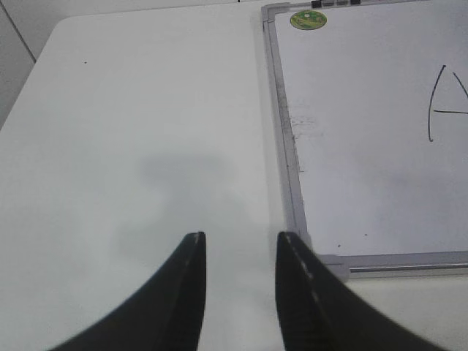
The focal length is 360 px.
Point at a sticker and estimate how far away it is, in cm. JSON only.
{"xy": [308, 20], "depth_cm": 55.9}
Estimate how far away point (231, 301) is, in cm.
31.0
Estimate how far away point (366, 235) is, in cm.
33.2
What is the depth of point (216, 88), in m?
0.494
